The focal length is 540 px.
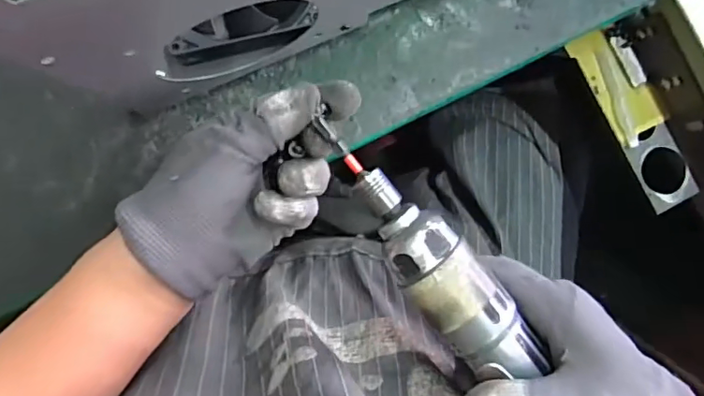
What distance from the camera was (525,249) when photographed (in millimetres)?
489

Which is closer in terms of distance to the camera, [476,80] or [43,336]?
[43,336]

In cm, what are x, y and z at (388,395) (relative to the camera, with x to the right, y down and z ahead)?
(2.3, 10.9, 31.3)

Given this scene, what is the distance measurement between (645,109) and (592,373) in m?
0.265

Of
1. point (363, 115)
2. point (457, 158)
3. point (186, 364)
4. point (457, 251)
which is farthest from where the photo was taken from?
point (457, 158)

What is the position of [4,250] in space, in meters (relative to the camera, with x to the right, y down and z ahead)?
(-0.207, 0.030, 0.356)

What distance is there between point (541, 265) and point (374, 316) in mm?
202

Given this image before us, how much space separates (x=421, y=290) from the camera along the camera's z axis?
0.262 meters

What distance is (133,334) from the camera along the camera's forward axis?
0.291 meters

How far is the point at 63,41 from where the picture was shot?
214mm

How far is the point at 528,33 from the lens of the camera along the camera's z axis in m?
0.355

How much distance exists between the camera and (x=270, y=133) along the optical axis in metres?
0.276

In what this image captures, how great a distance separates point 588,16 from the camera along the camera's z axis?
351mm

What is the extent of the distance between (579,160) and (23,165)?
0.467 m

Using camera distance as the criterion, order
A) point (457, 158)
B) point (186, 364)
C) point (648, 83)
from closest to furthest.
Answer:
point (186, 364) → point (648, 83) → point (457, 158)

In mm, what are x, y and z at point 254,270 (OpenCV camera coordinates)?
(-74, 55, 445)

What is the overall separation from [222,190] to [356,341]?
5.45 inches

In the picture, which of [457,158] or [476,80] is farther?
[457,158]

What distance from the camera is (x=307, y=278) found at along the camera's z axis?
0.415 meters

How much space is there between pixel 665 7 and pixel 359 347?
1.068 ft

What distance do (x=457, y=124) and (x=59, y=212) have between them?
37.2 cm

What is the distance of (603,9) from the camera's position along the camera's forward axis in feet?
1.148

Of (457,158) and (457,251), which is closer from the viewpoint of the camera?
(457,251)
